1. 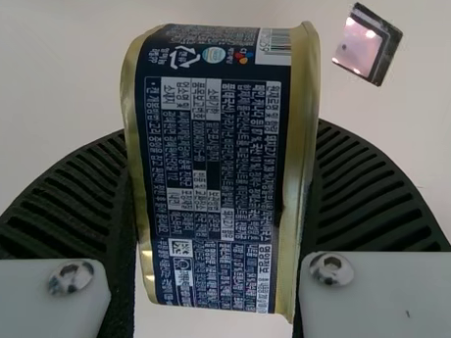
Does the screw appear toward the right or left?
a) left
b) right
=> a
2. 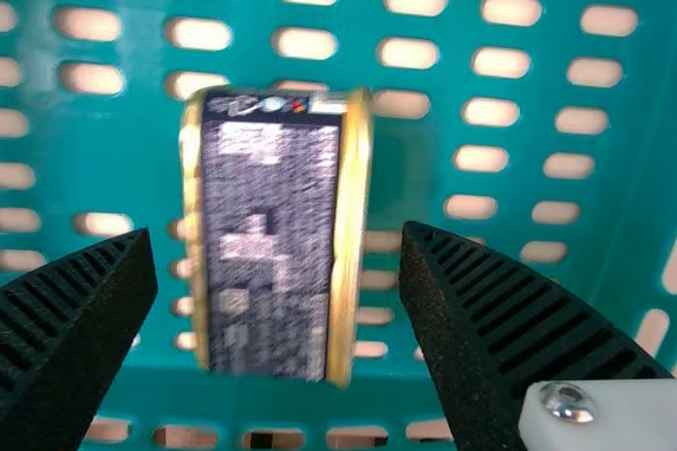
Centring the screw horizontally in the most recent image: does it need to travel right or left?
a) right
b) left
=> b
